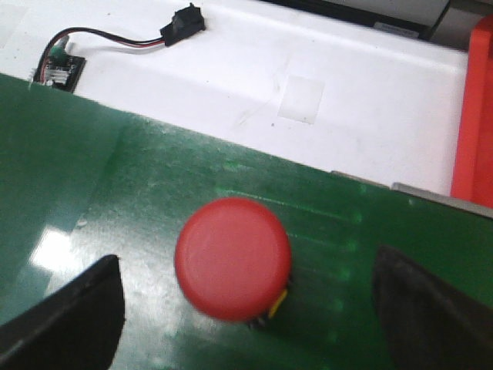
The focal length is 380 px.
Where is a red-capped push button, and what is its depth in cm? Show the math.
Location: (233, 250)
Endpoints: (233, 197), (233, 320)
Size in the image = 320 - 197 = 123 px
Physical size ≈ 4.2 cm
Distance from the camera = focal length * physical size / size in the image = 380 * 4.2 / 123 = 13.0 cm
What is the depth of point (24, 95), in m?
0.23
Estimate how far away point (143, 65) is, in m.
0.32
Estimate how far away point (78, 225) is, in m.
0.20
